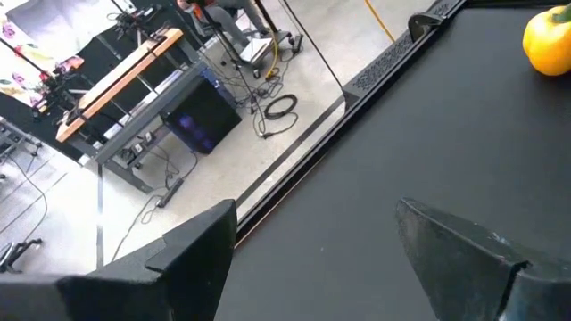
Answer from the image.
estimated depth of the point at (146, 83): 96.7 in
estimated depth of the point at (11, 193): 172.0 in
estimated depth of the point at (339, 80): 87.7 in
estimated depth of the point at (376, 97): 21.7 in
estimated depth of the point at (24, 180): 173.5 in
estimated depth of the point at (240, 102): 112.0 in
